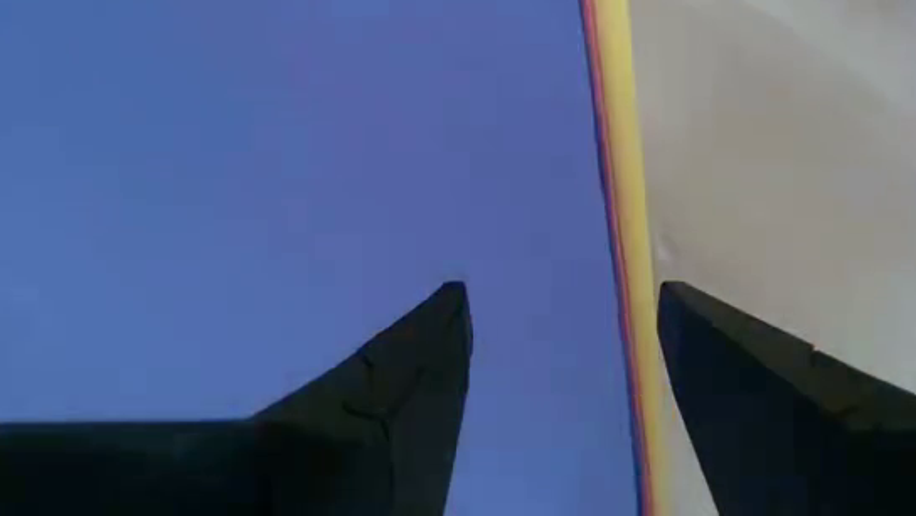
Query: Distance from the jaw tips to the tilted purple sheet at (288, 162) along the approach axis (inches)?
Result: 3.2 in from the fingertips.
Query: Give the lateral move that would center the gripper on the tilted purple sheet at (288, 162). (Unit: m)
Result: Roughly 0.089 m to the left.
